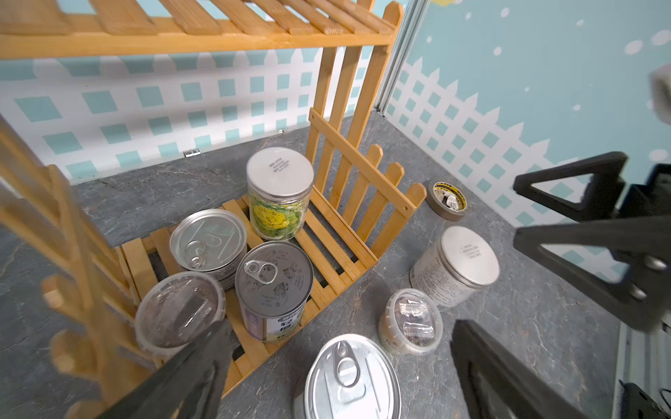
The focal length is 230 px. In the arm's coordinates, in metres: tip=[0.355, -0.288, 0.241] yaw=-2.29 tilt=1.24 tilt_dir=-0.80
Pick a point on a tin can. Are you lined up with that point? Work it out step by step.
Tin can: at (455, 268)
Where the gripper would land, going straight down: (305, 382)
Gap right in the picture ≈ 0.184 m
Gap up in the picture ≈ 0.120 m
Picture right, in the arm's axes = (cos(yaw), sin(yaw)) = (cos(-2.29), sin(-2.29)) = (-0.659, -0.752)
Picture up, in the arm's axes = (-sin(yaw), cos(yaw)) = (0.752, -0.659)
Move = gap right × picture right + gap up × picture up = 0.184 × (-0.659, -0.752) + 0.120 × (0.752, -0.659) = (-0.031, -0.217) m
Goal = tip + move = (0.355, -0.288) + (-0.031, -0.217) = (0.324, -0.505) m
Length of the move = √((-0.031)² + (-0.217)²) = 0.219 m
Lined up (within 0.02 m)? 0.219 ≥ 0.02, so no
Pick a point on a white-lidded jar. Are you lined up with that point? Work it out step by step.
White-lidded jar: at (280, 172)
Where the gripper would land, going straight down: (305, 382)
Gap right in the picture ≈ -0.051 m
Gap up in the picture ≈ 0.201 m
Picture right, in the arm's axes = (cos(yaw), sin(yaw)) = (cos(-2.29), sin(-2.29)) = (-0.659, -0.752)
Picture up, in the arm's axes = (-sin(yaw), cos(yaw)) = (0.752, -0.659)
Move = gap right × picture right + gap up × picture up = -0.051 × (-0.659, -0.752) + 0.201 × (0.752, -0.659) = (0.185, -0.094) m
Goal = tip + move = (0.355, -0.288) + (0.185, -0.094) = (0.540, -0.382) m
Length of the move = √(0.185² + (-0.094)²) = 0.208 m
Lined up (within 0.02 m)? 0.208 ≥ 0.02, so no
